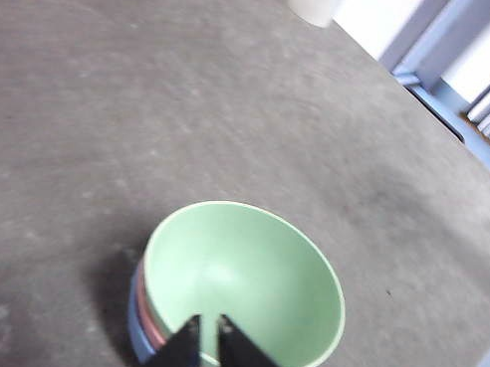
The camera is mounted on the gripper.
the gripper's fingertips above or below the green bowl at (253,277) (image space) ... Below
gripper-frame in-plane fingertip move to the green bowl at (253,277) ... Right 3.9 cm, down 10.2 cm
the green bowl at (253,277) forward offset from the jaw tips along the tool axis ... 25.0 cm
